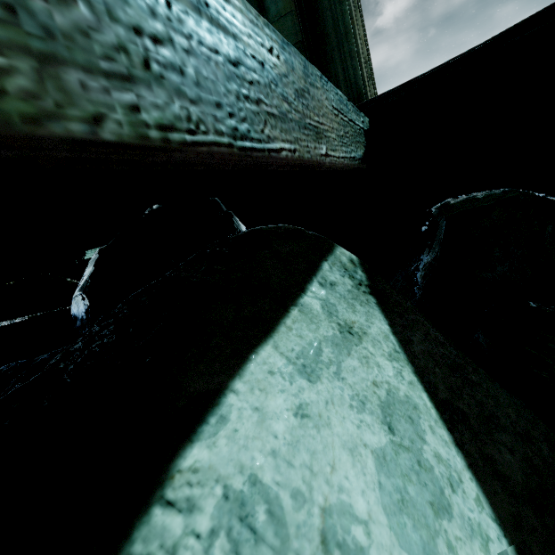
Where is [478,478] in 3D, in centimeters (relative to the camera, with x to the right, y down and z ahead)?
(80, 80, 114)

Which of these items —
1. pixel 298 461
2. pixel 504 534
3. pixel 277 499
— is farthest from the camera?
pixel 504 534

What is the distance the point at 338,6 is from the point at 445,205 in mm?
3218

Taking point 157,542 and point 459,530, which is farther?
point 459,530

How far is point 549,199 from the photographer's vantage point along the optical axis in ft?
8.08

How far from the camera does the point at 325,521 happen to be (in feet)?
2.62

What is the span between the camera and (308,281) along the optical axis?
70.3 inches

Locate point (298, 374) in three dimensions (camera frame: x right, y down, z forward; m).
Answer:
(0.09, 0.41, 1.20)

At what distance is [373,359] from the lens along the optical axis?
4.76ft

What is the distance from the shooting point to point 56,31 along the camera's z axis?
18.1 inches

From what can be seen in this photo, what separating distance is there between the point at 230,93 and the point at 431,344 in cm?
168

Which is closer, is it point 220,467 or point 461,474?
point 220,467

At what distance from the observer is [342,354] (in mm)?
1392

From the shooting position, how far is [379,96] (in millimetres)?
3739

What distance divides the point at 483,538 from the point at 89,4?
1772mm

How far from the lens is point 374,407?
3.97 ft

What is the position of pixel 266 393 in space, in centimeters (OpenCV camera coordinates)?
(-4, 43, 107)

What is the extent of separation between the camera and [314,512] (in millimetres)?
805

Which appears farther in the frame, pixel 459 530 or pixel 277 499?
pixel 459 530

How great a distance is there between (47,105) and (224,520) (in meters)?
0.95

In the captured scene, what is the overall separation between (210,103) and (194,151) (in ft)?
0.62

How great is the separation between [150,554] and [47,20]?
109 cm

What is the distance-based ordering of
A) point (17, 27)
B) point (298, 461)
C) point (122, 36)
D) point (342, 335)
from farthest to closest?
point (342, 335) → point (298, 461) → point (122, 36) → point (17, 27)
